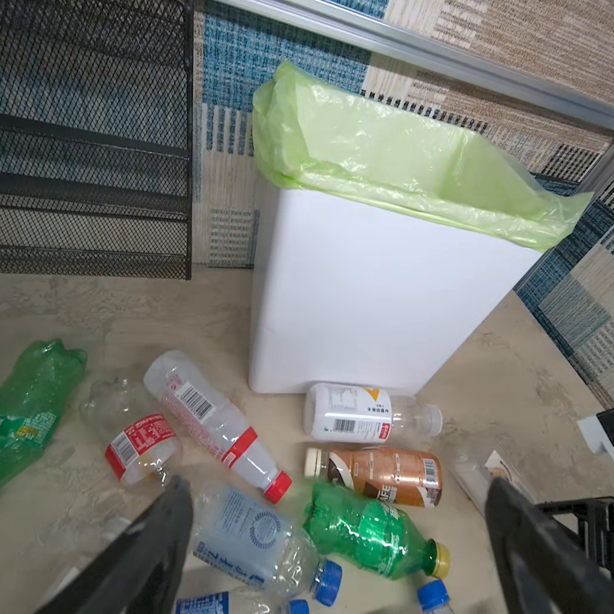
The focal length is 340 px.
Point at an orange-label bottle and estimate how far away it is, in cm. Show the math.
Position in the image: (396, 476)
Edge pixels: (305, 464), (442, 482)
Size in pixels = √((442 - 305)² + (482 - 464)²) = 138 px
Real size ≈ 15.9 cm
Depth = focal length × real size / size in pixels = 340 × 15.9 / 138 = 39.2 cm
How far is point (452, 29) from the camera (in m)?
0.458
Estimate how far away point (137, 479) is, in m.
0.335
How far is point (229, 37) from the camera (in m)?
0.411
